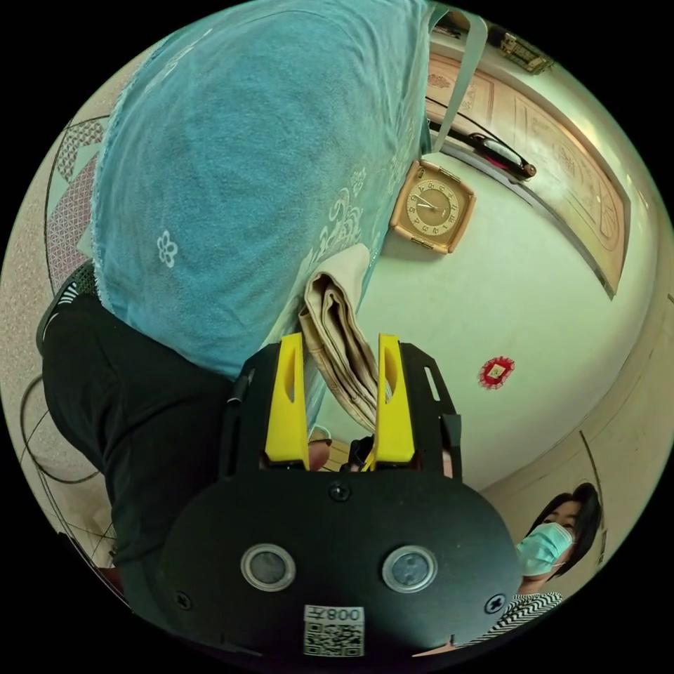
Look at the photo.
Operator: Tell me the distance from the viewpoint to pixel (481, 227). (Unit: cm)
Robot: 128
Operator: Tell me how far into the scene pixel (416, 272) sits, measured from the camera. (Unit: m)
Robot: 1.65
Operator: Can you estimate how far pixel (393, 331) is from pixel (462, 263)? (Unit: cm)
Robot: 95
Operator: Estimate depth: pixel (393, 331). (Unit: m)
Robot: 1.97
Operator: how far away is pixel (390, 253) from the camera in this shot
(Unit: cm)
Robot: 162
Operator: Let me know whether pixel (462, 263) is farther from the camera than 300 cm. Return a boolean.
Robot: false
